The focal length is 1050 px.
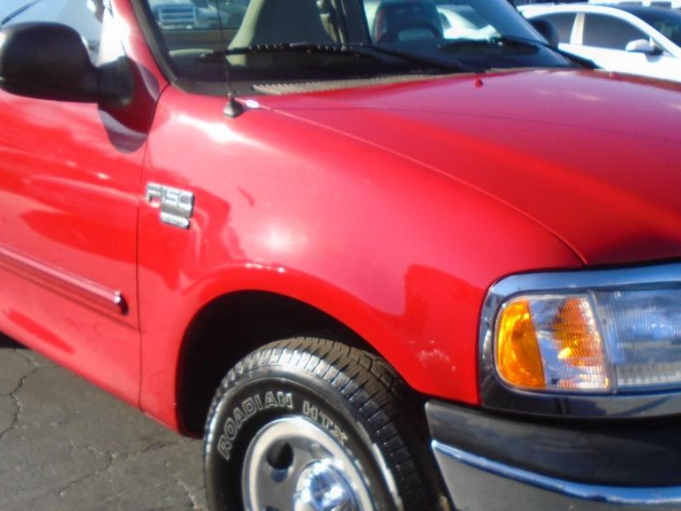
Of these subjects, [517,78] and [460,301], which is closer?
[460,301]

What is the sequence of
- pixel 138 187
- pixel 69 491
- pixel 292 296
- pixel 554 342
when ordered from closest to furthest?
1. pixel 554 342
2. pixel 292 296
3. pixel 138 187
4. pixel 69 491

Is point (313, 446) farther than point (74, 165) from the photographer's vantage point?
No

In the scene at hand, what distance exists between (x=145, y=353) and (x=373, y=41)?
1.25 m

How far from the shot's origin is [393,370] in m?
2.24

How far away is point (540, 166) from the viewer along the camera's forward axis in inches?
88.0

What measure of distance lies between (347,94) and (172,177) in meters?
0.50

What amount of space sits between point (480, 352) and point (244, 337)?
103 centimetres

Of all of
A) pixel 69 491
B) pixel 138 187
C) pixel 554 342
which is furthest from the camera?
pixel 69 491

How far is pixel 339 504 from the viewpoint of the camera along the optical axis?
2.44m

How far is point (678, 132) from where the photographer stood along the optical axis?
2540 mm

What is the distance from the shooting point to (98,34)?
3.12m

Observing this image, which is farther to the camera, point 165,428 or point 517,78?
point 165,428

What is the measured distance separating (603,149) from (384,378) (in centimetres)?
73

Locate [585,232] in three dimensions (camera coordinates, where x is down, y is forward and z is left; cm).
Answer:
(-4, 200, -47)

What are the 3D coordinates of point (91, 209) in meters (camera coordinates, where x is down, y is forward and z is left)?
(-0.13, 2.98, 0.69)

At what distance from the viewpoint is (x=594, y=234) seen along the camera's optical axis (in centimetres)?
200

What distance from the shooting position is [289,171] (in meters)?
2.39

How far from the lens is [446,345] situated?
2050 mm

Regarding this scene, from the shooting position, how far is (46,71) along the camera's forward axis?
2730 mm

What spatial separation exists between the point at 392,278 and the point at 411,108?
647 millimetres

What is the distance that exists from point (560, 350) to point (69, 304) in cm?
175

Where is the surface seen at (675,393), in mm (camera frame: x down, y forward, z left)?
(263, 1960, -636)
